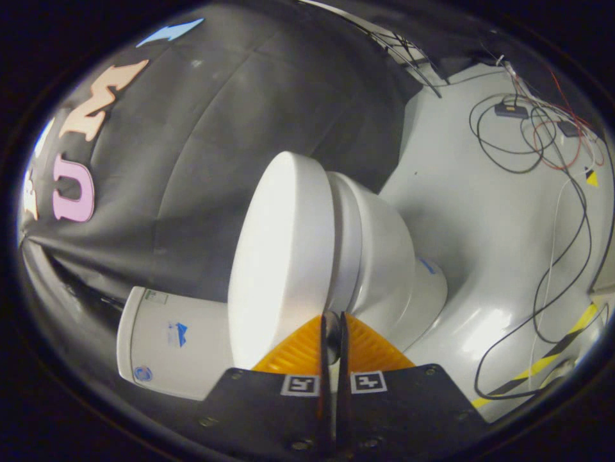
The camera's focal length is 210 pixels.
How much distance separates the camera from the black cloth wall at (203,147) in millimetres? Leave out the unit.
548
Which of pixel (505,265) and the cistern at (178,341) is at the greater distance from the camera?
cistern at (178,341)
i need the depth for pixel (218,290)
Measure in millimetres. Leave out the unit.
820
Estimate the distance between the camera and pixel (446,134). Measure in millimetres. Leave out the unit.
538
